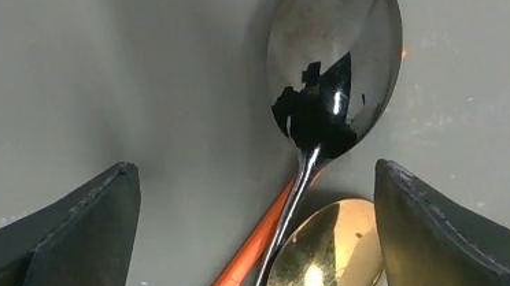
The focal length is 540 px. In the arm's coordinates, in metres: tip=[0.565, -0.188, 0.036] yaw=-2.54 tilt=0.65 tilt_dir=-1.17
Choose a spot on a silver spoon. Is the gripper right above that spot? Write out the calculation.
Silver spoon: pixel (336, 29)
Going straight down, the gripper lands at: (251, 166)
Gap right in the picture ≈ 0.021 m
Gap up in the picture ≈ 0.040 m
Picture right, in the arm's axes = (cos(yaw), sin(yaw)) = (cos(-2.54), sin(-2.54)) = (-0.824, -0.566)
Picture up, in the arm's axes = (-sin(yaw), cos(yaw)) = (0.566, -0.824)
Move = gap right × picture right + gap up × picture up = 0.021 × (-0.824, -0.566) + 0.040 × (0.566, -0.824) = (0.005, -0.045) m
Target = tip + move = (0.565, -0.188) + (0.005, -0.045) = (0.570, -0.233) m
Distance to move = √(0.005² + (-0.045)²) = 0.045 m
Lined up (within 0.02 m)? 0.045 ≥ 0.02, so no
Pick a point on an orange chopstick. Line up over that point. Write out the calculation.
Orange chopstick: pixel (226, 283)
Going straight down, the gripper lands at: (251, 166)
Gap right in the picture ≈ -0.009 m
Gap up in the picture ≈ -0.038 m
Picture right, in the arm's axes = (cos(yaw), sin(yaw)) = (cos(-2.54), sin(-2.54)) = (-0.824, -0.566)
Picture up, in the arm's axes = (-sin(yaw), cos(yaw)) = (0.566, -0.824)
Move = gap right × picture right + gap up × picture up = -0.009 × (-0.824, -0.566) + (-0.038) × (0.566, -0.824) = (-0.014, 0.036) m
Target = tip + move = (0.565, -0.188) + (-0.014, 0.036) = (0.551, -0.152) m
Distance to move = √((-0.014)² + 0.036²) = 0.039 m
Already lined up (within 0.02 m)? 0.039 ≥ 0.02, so no
